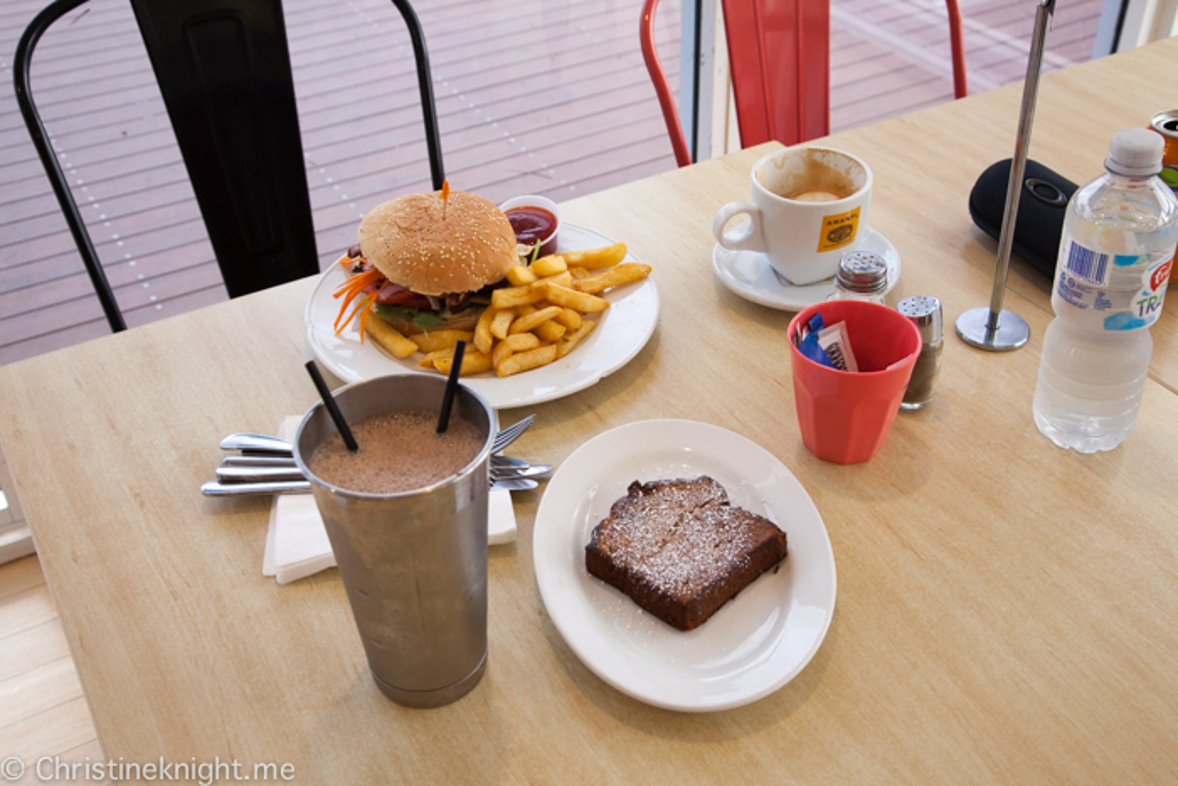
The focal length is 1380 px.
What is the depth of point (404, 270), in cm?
99.8
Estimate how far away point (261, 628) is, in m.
0.809
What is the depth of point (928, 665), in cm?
78.1
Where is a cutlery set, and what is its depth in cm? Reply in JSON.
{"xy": [285, 473], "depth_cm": 88.7}
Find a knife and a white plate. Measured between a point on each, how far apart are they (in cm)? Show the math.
Knife: at (305, 488), depth ≈ 87.7 cm
White plate: at (493, 389), depth ≈ 95.3 cm
Difference across the image ≈ 13.1 cm
Depth difference = 95.3 − 87.7 = 7.6 cm
Straight-line distance = √(difference across the image² + depth difference²) = √(13.1² + 7.6²) = 15.1 cm
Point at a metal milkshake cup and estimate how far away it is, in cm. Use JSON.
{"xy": [409, 549], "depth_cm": 68.7}
